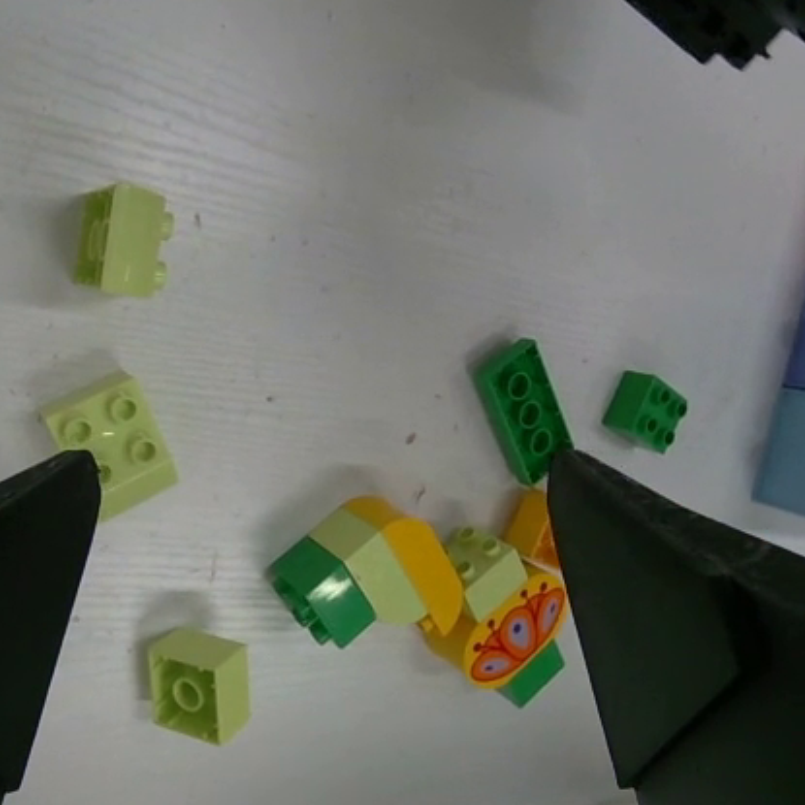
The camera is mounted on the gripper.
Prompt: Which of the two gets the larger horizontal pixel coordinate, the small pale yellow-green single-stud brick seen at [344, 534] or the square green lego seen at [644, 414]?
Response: the square green lego

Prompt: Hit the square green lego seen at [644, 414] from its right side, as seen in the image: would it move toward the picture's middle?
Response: yes

